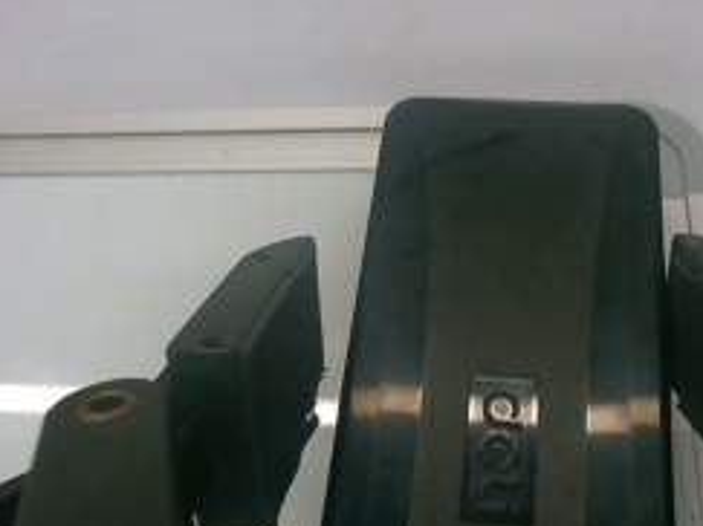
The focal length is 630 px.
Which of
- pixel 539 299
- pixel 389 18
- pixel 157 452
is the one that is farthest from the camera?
pixel 389 18

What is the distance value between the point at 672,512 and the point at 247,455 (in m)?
0.053

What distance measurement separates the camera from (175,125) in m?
0.166

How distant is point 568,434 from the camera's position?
0.254 feet

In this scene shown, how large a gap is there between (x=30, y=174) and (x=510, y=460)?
14.1 cm

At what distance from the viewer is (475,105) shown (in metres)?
0.105

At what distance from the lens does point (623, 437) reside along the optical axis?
0.250 feet

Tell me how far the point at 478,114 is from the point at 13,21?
6.66 inches

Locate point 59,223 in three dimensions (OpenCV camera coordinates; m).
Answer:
(-0.069, -0.009, 0.163)

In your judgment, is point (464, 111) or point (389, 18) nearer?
point (464, 111)

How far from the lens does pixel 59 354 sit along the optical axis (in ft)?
0.485

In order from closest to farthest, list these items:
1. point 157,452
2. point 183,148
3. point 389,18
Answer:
point 157,452, point 183,148, point 389,18

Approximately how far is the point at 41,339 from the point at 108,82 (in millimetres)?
80

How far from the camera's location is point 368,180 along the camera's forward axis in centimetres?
15.1

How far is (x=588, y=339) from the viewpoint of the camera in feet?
0.271

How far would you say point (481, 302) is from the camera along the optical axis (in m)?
0.090

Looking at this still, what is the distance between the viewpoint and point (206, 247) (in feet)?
0.500

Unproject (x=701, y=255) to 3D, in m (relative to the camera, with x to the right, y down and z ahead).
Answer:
(0.050, -0.001, 0.083)

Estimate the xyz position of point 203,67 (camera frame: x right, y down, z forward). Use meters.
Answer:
(-0.041, -0.055, 0.188)

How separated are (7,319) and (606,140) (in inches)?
5.30

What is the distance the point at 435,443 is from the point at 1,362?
106mm

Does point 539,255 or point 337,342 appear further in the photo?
point 337,342

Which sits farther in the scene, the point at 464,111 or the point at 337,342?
the point at 337,342
